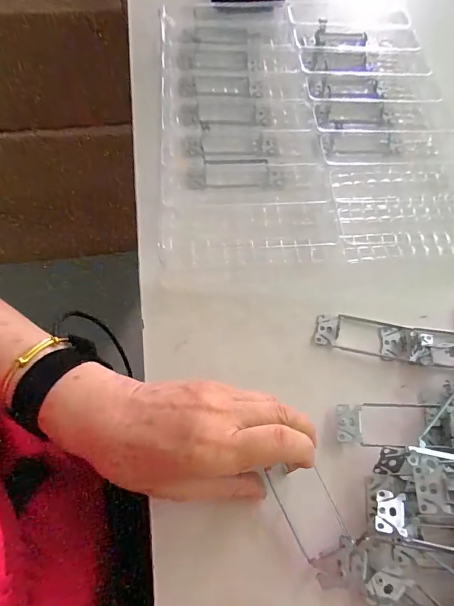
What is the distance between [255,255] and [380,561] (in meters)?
0.284

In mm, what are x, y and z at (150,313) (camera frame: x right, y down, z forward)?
(-68, 12, 375)

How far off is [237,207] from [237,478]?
0.269 metres

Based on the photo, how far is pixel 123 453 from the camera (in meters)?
0.236

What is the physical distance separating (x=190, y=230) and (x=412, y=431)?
28.3 cm

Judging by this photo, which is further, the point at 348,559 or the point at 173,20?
the point at 173,20

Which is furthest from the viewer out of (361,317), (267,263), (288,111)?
(288,111)

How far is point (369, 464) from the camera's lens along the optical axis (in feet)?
0.956

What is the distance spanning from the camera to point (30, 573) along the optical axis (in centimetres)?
30.2

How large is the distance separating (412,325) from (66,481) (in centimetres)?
33.3

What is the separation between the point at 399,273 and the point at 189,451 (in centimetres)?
27.9

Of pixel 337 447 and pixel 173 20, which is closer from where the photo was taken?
pixel 337 447

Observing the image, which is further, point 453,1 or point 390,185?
point 453,1

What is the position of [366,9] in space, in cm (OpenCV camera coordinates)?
(24.9, -50.9, 73.7)

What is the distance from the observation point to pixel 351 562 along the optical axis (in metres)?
0.243

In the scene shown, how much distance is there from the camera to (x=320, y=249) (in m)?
0.396

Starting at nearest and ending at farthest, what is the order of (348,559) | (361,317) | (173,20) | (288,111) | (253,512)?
(348,559) → (253,512) → (361,317) → (288,111) → (173,20)

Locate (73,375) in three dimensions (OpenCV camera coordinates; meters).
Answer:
(-0.099, 0.049, 0.269)

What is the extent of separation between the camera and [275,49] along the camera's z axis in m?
0.555

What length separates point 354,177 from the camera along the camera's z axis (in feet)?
1.469

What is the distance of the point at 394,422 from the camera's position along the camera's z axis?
0.306 meters

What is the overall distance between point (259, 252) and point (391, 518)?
0.261 meters

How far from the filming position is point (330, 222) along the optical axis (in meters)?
0.423
